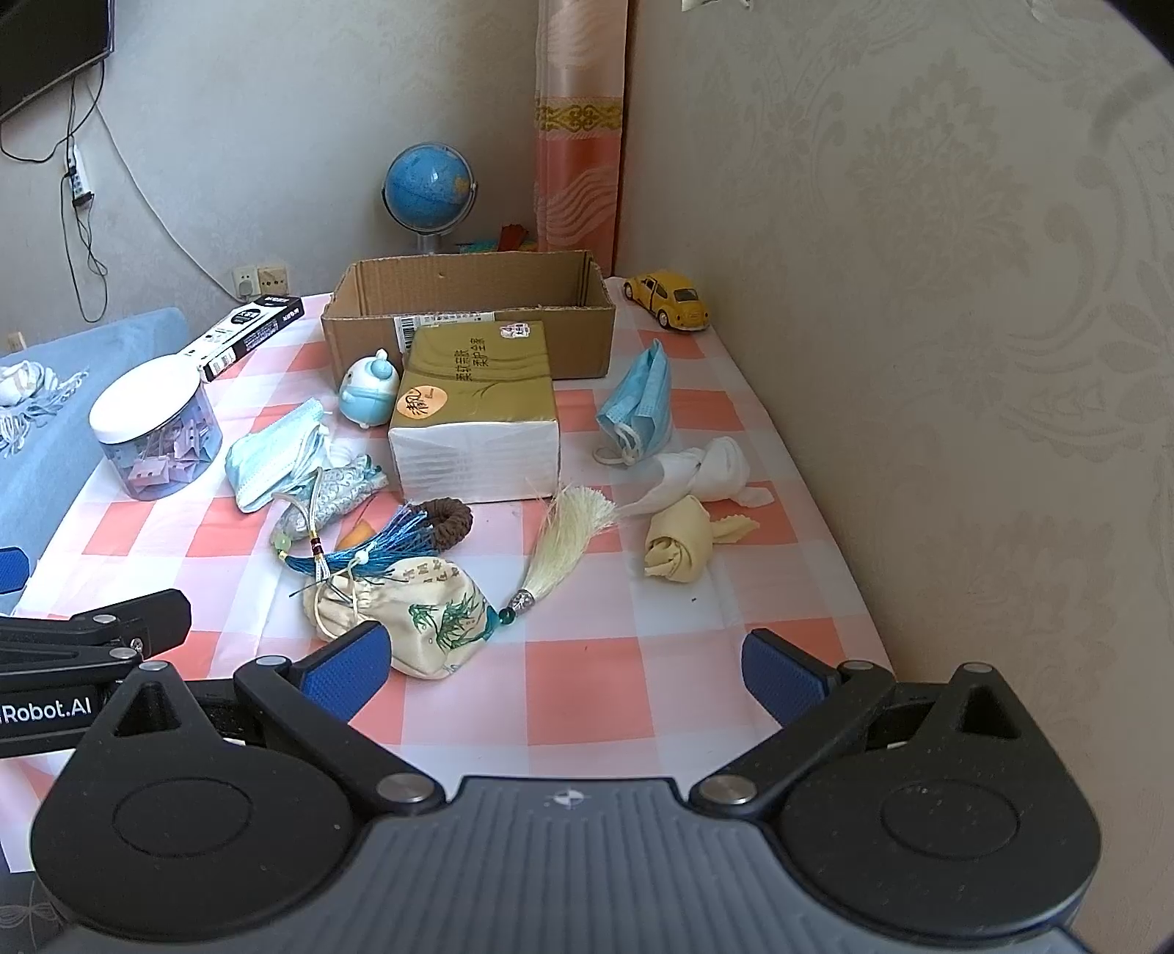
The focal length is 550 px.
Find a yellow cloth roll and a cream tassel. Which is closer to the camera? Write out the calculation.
Yellow cloth roll: pixel (678, 547), depth ≈ 27.6 cm
Cream tassel: pixel (569, 535), depth ≈ 30.5 cm
Depths: 27.6 < 30.5
Closer to the camera: yellow cloth roll
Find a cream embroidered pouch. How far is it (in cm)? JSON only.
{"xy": [417, 609], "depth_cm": 22.9}
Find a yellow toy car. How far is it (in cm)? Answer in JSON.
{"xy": [668, 301], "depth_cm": 51.0}
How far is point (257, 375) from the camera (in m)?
0.447
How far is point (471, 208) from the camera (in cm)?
122.2
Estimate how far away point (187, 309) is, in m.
1.247
